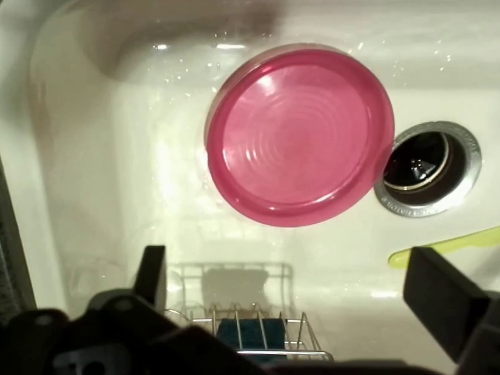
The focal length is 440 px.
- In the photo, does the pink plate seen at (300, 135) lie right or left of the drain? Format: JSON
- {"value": "left"}
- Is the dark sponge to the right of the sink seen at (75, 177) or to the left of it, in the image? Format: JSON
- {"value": "right"}
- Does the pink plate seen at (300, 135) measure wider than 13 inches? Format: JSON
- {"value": false}
